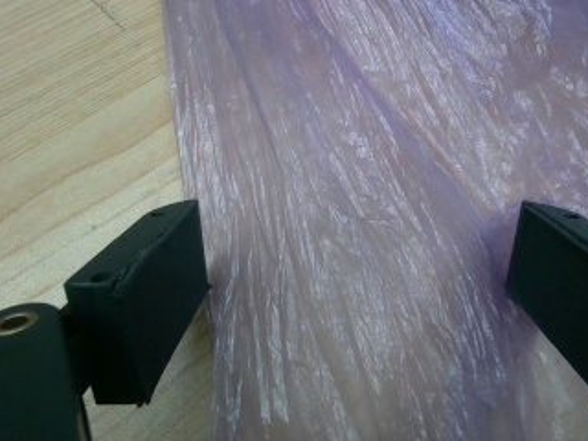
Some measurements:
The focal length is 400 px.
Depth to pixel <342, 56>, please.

14.1 cm

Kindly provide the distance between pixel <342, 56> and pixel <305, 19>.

2.4 cm

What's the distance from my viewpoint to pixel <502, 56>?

13.6 cm

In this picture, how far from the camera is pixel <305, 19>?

15.1 cm

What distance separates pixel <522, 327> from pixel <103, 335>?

8.5 cm

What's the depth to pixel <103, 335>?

6.6 cm

